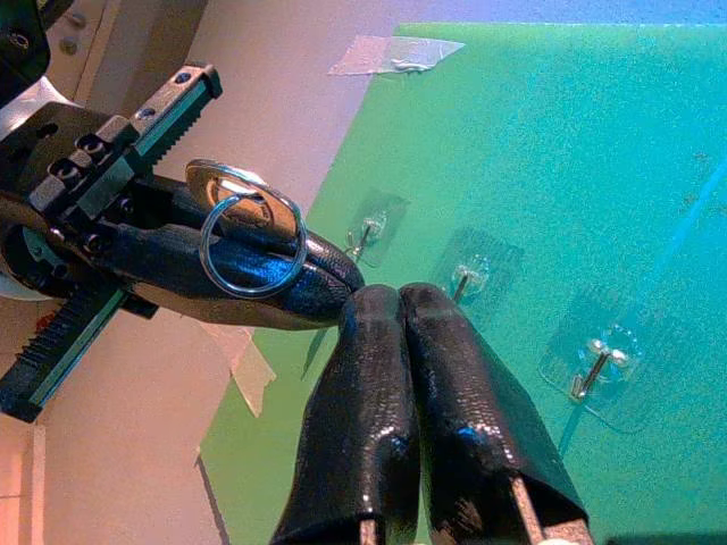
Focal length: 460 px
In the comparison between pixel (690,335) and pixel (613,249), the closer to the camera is pixel (690,335).
